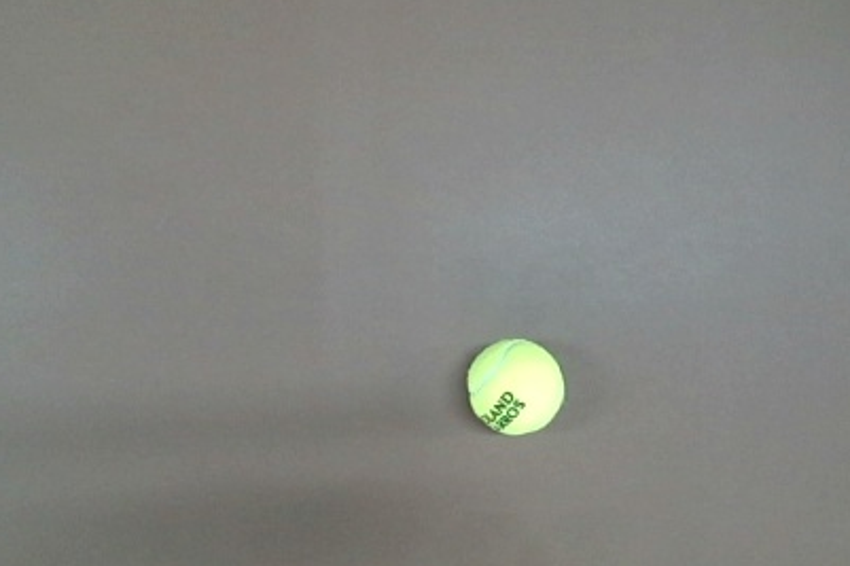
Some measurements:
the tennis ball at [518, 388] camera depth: 56.0 cm
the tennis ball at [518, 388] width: 6.5 cm
